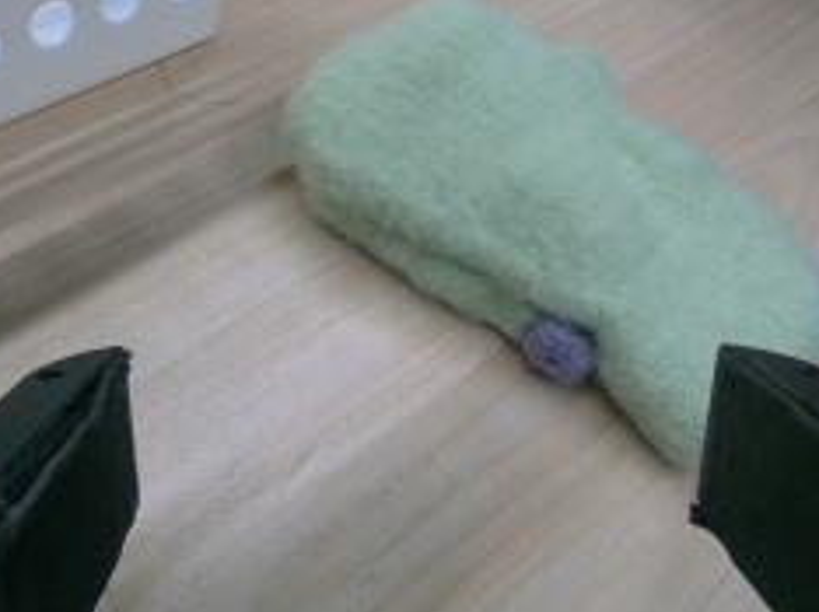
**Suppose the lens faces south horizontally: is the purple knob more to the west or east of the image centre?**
West.

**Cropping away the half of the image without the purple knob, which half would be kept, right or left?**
Right.

